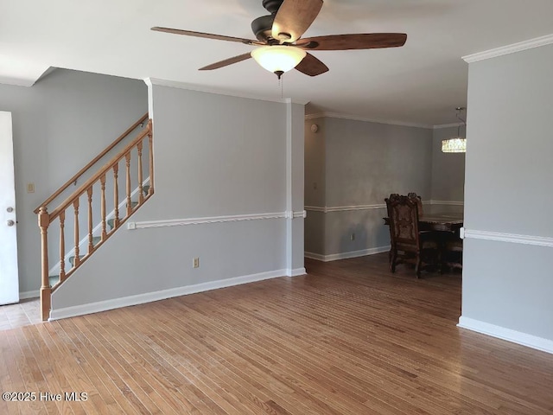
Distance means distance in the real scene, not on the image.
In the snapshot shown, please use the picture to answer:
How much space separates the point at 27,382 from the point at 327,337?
2.15 m

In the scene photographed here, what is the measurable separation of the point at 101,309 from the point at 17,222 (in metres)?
1.55

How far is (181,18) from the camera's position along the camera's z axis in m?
2.59

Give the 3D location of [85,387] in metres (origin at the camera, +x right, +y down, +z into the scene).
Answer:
(-1.19, 1.13, 2.55)

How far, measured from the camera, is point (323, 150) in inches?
257

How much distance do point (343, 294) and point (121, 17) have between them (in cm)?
349

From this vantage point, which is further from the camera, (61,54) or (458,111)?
(458,111)

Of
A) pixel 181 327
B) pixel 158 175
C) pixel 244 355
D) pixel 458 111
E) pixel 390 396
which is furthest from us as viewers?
pixel 458 111

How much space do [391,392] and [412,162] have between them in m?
6.00

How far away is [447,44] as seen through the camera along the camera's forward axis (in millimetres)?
3096

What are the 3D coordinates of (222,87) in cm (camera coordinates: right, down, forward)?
(-61, -135, 461)

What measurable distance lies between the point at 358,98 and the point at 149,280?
3.34 meters

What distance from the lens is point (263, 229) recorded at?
5297 millimetres

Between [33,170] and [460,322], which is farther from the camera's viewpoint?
[33,170]

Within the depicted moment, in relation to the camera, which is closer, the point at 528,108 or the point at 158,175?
the point at 528,108

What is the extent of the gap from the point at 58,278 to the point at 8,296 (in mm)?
691

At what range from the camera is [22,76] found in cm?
419

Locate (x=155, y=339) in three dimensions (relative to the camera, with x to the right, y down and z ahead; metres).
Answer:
(-0.99, 1.07, 3.33)

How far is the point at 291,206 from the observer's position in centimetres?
548

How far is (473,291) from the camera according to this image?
11.5ft

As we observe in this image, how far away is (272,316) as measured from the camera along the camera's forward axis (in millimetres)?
3875

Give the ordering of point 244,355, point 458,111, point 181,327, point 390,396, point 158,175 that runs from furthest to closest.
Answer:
1. point 458,111
2. point 158,175
3. point 181,327
4. point 244,355
5. point 390,396

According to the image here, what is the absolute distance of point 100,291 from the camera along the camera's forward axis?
160 inches
